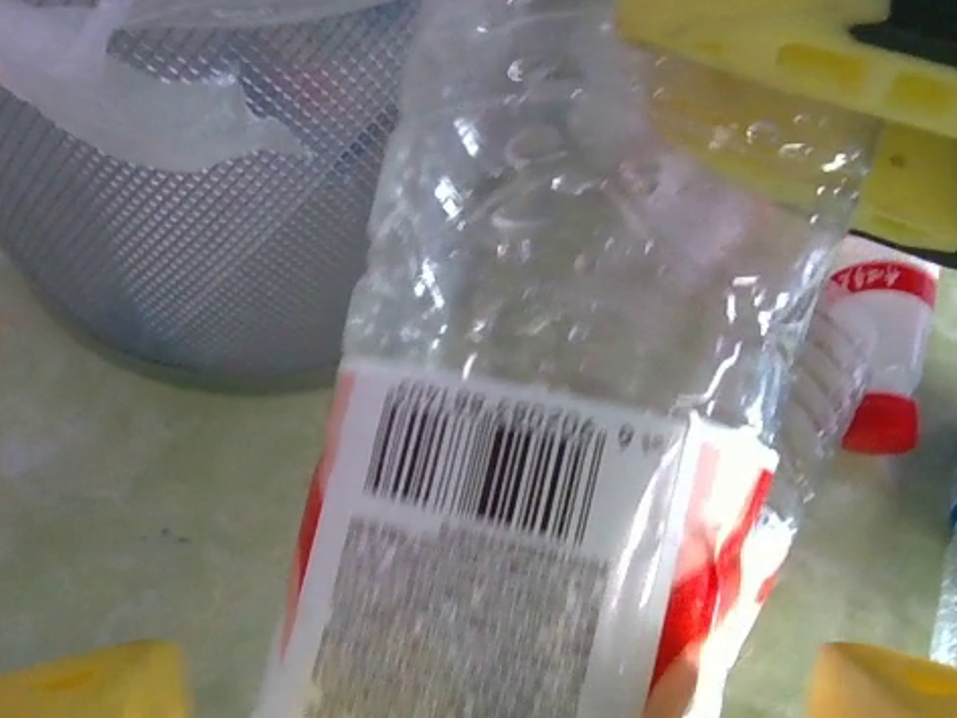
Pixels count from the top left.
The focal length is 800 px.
Prompt: Looking at this image, is the gripper to the left of the red-white bottle at pixel <883, 288>?
1: No 2: Yes
Response: 2

Prompt: If the camera-carrying gripper advances 350 mm, do the fingertips travel past the point even with the red-white bottle at pixel <883, 288>?
1: No 2: Yes
Response: 2

